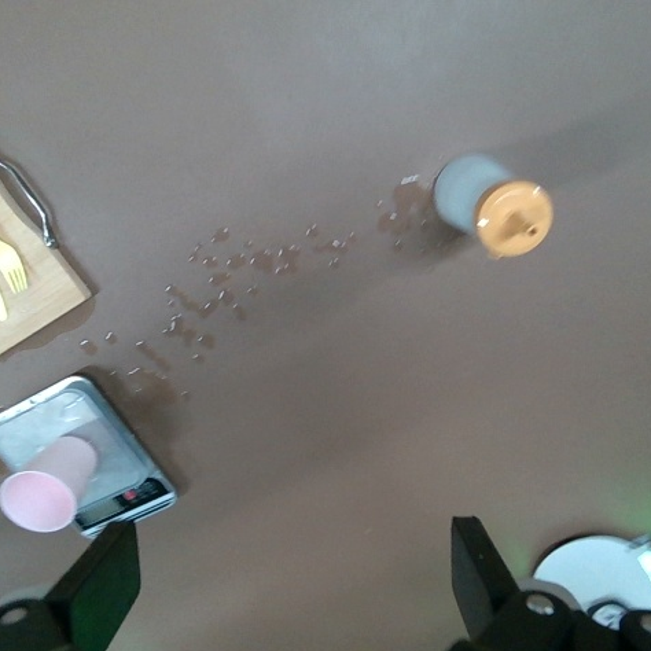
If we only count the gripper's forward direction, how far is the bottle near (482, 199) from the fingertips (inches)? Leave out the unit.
9.4
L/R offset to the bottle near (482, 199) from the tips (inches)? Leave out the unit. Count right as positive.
4.9
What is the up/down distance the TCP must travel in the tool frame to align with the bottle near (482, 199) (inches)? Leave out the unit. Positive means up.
5.1
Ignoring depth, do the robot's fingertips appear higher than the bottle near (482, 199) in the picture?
no
